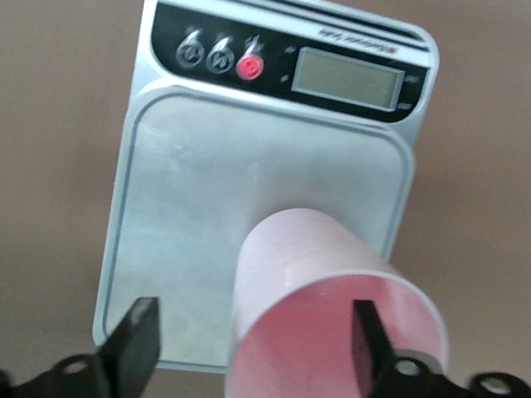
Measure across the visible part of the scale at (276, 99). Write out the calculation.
Actual size ≈ 14.0 cm
Opposite edges: (120, 153), (400, 217)
Size in pixels = √((400 − 120)² + (217 − 153)²) = 287 px
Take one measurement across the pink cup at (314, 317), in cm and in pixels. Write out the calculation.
Actual size ≈ 7.1 cm
Opposite edges: (233, 317), (439, 317)
Size in pixels = 439 − 233 = 206 px
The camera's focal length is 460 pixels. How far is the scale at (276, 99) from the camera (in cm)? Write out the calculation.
Depth = focal length × actual size / size in pixels = 460 × 14.0 / 287 = 22.4 cm
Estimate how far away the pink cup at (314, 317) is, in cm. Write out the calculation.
Depth = focal length × actual size / size in pixels = 460 × 7.1 / 206 = 15.9 cm
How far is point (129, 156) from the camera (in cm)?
21.0
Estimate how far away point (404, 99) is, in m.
0.23
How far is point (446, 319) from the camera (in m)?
0.29
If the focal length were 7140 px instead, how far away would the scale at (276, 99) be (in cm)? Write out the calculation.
Depth = focal length × actual size / size in pixels = 7140 × 14.0 / 287 = 348.3 cm
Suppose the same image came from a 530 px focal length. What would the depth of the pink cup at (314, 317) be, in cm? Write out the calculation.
Depth = focal length × actual size / size in pixels = 530 × 7.1 / 206 = 18.3 cm
